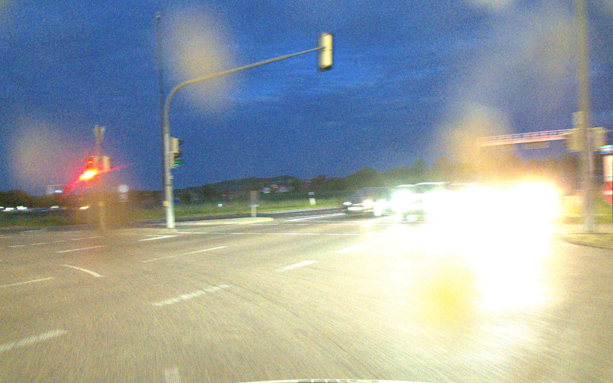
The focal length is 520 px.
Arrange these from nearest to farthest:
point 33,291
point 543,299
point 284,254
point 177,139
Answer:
1. point 543,299
2. point 33,291
3. point 284,254
4. point 177,139

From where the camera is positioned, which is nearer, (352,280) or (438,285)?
(438,285)

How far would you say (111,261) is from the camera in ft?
38.9

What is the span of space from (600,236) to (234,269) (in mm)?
9369

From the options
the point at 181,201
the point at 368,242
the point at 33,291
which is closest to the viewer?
the point at 33,291

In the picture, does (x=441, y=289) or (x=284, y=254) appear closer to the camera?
(x=441, y=289)

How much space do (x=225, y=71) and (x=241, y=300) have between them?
13.5 meters

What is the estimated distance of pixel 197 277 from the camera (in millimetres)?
9304

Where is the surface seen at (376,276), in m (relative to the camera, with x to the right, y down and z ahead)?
(1.14, 1.46, 8.99)

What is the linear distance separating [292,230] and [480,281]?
1105 centimetres

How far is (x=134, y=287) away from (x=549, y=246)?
9.55 metres

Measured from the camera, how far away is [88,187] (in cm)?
2904

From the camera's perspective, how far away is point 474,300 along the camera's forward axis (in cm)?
693

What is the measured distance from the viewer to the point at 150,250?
548 inches

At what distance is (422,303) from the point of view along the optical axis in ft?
22.5

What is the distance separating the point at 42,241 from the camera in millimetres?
17554

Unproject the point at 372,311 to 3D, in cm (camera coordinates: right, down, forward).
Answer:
(76, 148, 649)

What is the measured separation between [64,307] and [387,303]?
14.8 feet

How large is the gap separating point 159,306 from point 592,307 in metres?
5.61

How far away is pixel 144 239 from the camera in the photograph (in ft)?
55.0

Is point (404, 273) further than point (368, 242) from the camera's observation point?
No

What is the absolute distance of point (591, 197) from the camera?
14.5 m

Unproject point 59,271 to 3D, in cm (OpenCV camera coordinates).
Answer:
(-515, 163, 1055)
